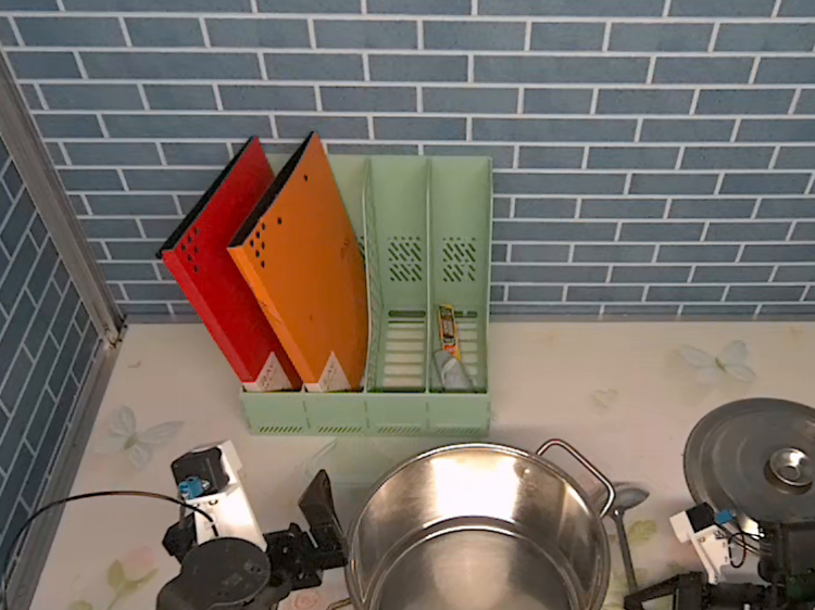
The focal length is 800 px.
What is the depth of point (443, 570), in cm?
94.7
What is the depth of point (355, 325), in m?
1.122
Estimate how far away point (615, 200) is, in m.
1.100
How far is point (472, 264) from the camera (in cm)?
118.8
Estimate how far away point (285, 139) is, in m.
1.026
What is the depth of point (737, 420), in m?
1.125
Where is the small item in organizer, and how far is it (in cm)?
(454, 371), 114.7 cm
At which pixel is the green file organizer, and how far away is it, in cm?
(428, 229), 112.5 cm
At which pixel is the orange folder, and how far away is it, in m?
(301, 255), 0.909 m
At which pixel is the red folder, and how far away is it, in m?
(199, 249), 0.906 m
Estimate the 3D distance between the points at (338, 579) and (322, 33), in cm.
61.4
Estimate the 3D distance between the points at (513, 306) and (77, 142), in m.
0.647
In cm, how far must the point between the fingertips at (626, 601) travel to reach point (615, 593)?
3.0
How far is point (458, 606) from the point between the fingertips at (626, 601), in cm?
19.5
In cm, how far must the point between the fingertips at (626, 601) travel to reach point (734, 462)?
26.0
